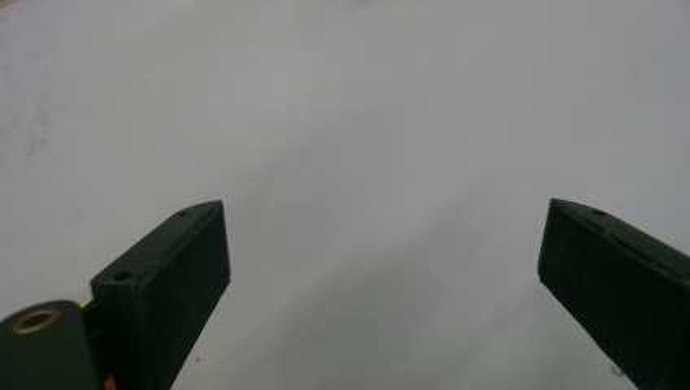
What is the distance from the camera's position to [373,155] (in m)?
0.169

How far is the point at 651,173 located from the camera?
5.80 inches

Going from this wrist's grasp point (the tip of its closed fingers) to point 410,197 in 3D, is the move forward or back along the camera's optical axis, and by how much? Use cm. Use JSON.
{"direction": "forward", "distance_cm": 4.2}

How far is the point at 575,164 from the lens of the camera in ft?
0.503

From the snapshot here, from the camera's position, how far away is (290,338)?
13.2cm

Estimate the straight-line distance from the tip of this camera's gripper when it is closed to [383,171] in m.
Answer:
0.054

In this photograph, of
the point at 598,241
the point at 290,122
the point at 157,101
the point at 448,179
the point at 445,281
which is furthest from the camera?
the point at 157,101

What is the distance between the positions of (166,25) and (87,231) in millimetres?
156

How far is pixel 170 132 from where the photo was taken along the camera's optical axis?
0.633 feet

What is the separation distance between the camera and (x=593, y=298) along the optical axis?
77mm

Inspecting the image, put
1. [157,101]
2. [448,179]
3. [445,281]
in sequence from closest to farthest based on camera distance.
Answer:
1. [445,281]
2. [448,179]
3. [157,101]

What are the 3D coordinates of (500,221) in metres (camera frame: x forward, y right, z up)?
(0.145, 0.064, -0.011)

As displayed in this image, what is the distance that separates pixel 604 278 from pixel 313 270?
98 mm

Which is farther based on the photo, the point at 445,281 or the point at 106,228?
the point at 106,228

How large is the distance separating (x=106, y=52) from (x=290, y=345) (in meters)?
0.233

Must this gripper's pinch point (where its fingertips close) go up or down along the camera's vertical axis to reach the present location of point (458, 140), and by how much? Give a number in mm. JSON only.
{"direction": "up", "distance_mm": 33}

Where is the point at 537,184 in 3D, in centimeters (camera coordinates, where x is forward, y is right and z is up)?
(15.1, 8.3, 0.5)

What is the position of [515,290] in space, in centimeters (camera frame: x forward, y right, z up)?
(13.1, 6.3, -3.5)

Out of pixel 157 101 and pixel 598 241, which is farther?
pixel 157 101

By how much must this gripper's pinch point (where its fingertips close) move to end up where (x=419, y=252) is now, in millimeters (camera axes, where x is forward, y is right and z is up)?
(29, 20, -16)

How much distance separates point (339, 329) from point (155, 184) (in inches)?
4.60

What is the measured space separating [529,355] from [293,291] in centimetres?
8.8

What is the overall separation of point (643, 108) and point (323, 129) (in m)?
0.152

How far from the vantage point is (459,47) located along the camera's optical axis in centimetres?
19.8

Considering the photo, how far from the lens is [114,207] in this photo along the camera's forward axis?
17.2 cm

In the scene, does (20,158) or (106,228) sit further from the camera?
(20,158)

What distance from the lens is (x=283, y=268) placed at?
14.6 centimetres
